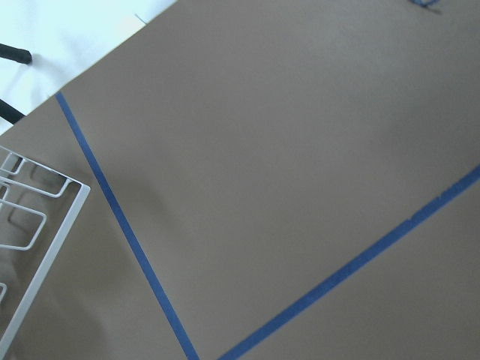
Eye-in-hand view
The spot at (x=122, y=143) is 0.00 m above the table.
